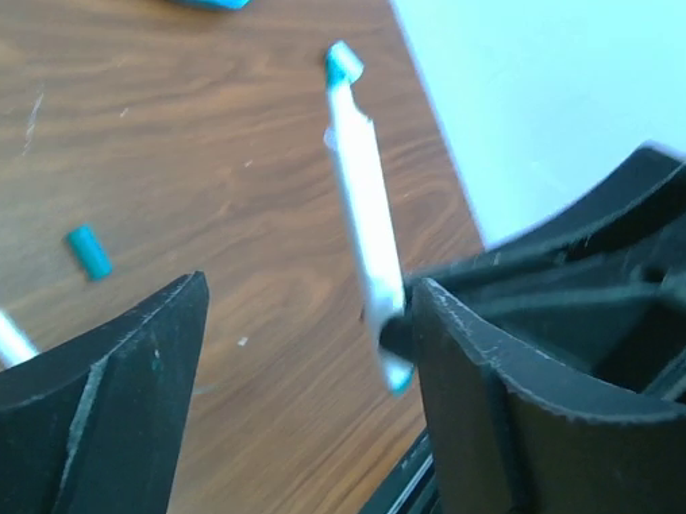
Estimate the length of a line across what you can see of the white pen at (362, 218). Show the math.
True size ≈ 1.3 cm
Edge pixels: (345, 222), (389, 213)
Size in pixels = √((389 - 345)² + (222 - 213)²) = 45 px
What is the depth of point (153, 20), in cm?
38.9
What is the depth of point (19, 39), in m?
0.308
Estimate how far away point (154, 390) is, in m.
0.110
